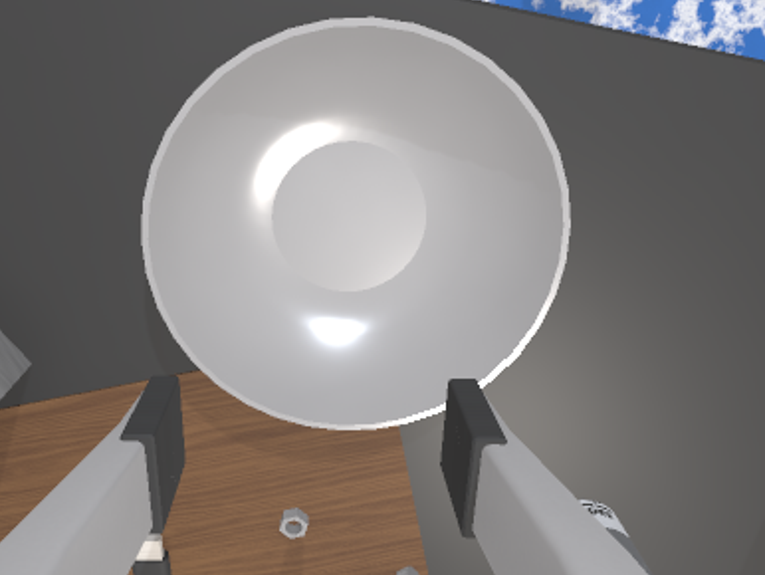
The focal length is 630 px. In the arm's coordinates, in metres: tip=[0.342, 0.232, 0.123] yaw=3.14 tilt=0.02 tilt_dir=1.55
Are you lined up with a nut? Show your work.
Nut: at (290, 528)
Spot straight below the gripper: (315, 211)
Offset right in the image ~ -0.015 m
Offset up in the image ~ -0.207 m
Image right, in the arm's axes = (cos(yaw), sin(yaw)) = (cos(3.14), sin(3.14)) = (-1.000, 0.002)
Image up, in the arm's axes = (-sin(yaw), cos(yaw)) = (-0.002, -1.000)
Move = offset right * image right + offset up * image up = -0.015 * (-1.000, 0.002) + (-0.207) * (-0.002, -1.000) = (0.015, 0.207) m
Goal = tip + move = (0.342, 0.232) + (0.015, 0.207) = (0.357, 0.439) m
Distance to move = sqrt(0.015**2 + 0.207**2) = 0.208 m
Lined up (within 0.02 m)? 0.208 >= 0.02, so no
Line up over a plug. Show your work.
Plug: at (153, 568)
Spot straight below the gripper: (315, 211)
Offset right in the image ~ -0.103 m
Offset up in the image ~ -0.233 m
Image right, in the arm's axes = (cos(yaw), sin(yaw)) = (cos(3.14), sin(3.14)) = (-1.000, 0.002)
Image up, in the arm's axes = (-sin(yaw), cos(yaw)) = (-0.002, -1.000)
Move = offset right * image right + offset up * image up = -0.103 * (-1.000, 0.002) + (-0.233) * (-0.002, -1.000) = (0.103, 0.233) m
Goal = tip + move = (0.342, 0.232) + (0.103, 0.233) = (0.445, 0.465) m
Distance to move = sqrt(0.103**2 + 0.233**2) = 0.255 m
Already lined up (within 0.02 m)? 0.255 >= 0.02, so no
